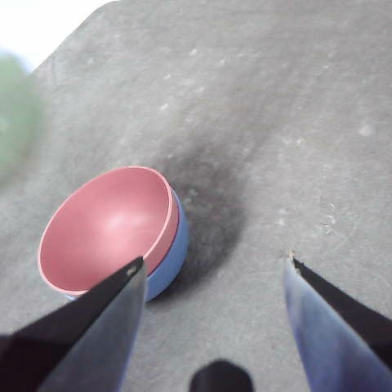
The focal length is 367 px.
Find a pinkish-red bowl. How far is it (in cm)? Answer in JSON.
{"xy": [107, 229], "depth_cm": 43.9}
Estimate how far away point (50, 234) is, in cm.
38.2
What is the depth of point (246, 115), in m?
0.524
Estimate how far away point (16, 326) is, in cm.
45.0
